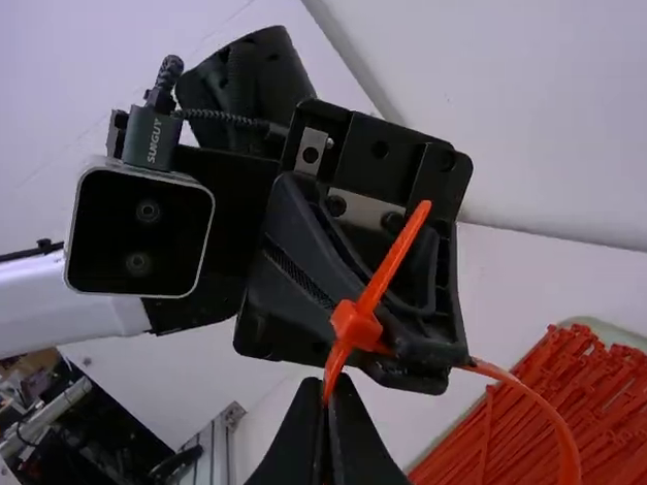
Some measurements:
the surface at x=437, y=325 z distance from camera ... 9.3 centimetres
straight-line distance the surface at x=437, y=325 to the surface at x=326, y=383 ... 2.9 centimetres
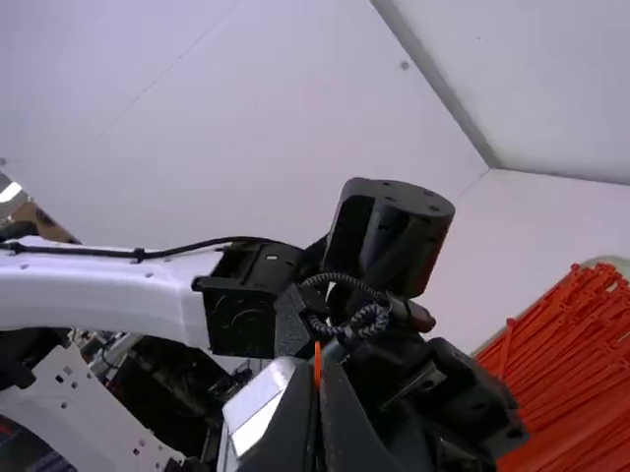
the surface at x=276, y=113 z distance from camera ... 78.5 centimetres
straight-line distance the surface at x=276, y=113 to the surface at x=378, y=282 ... 63.5 centimetres
